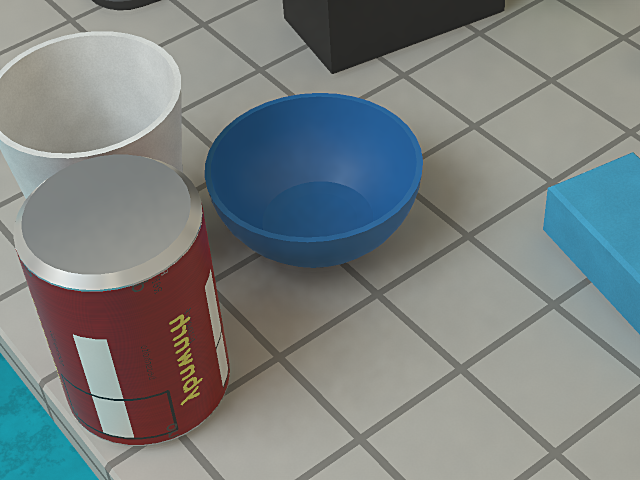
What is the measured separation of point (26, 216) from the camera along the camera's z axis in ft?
1.562

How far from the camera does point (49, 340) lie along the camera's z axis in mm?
499

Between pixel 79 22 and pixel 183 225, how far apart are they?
1.061ft

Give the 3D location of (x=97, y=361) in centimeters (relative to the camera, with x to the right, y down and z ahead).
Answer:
(-8.8, 4.8, 48.5)

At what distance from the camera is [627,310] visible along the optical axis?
0.559m

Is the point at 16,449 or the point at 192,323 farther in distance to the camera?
the point at 16,449

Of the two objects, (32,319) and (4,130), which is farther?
(32,319)

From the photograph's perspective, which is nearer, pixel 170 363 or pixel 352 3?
pixel 170 363

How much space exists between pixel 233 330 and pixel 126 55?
137 mm

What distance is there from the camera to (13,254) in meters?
0.616

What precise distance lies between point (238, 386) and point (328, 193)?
12.5cm

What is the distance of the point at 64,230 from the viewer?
0.470m

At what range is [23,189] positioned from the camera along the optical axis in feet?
1.786

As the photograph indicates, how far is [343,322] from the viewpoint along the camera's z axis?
22.58 inches

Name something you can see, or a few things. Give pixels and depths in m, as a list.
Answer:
- bowl (314, 178): 0.634 m

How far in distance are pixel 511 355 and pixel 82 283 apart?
206 mm

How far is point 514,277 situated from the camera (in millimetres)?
587

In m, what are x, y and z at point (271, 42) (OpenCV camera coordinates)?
(-0.029, -0.117, 0.725)
